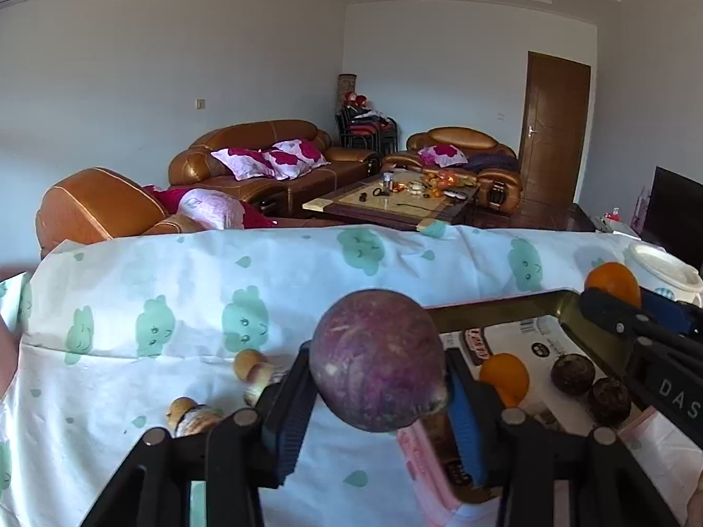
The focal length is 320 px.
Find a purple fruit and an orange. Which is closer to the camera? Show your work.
Purple fruit: pixel (378, 366), depth ≈ 8.7 cm
Orange: pixel (612, 277), depth ≈ 14.3 cm
Comparison: 8.7 < 14.3
Closer: purple fruit
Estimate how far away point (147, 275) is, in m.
0.25
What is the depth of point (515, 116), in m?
3.56
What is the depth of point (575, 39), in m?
2.75
